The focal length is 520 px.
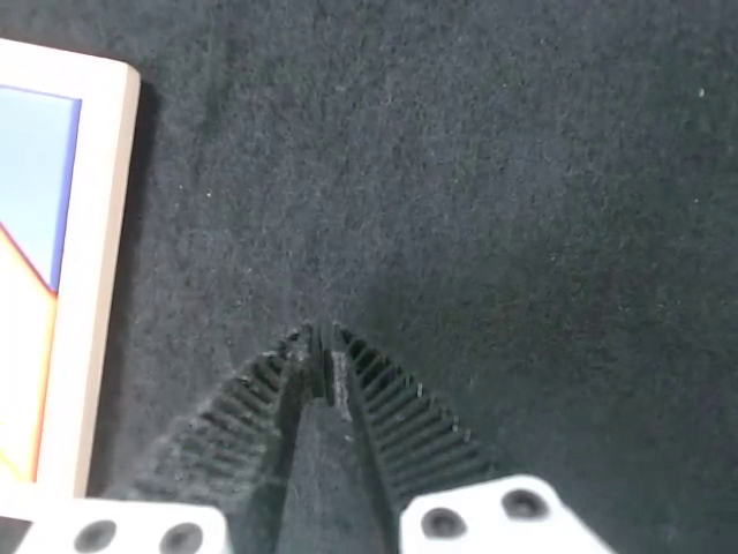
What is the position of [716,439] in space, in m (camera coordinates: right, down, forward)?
(0.101, 0.048, 0.148)

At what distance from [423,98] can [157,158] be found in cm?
7.2

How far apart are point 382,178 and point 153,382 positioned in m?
0.084

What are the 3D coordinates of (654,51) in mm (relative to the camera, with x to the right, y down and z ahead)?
(78, -58, 140)

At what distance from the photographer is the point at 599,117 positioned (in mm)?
141

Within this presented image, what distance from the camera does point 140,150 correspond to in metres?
0.139

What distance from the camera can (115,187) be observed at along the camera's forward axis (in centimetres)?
13.2

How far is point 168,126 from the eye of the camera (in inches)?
5.46

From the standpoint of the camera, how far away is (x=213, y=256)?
5.59 inches

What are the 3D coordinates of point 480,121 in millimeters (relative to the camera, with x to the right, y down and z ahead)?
(32, -39, 140)

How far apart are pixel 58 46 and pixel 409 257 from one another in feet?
0.353

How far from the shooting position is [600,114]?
141mm

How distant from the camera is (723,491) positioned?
150 millimetres

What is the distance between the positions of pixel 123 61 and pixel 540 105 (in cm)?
11.0

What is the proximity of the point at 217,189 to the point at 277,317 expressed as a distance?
3.8cm

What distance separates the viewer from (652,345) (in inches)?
5.75

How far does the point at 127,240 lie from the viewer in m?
0.141

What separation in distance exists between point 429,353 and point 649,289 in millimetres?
63
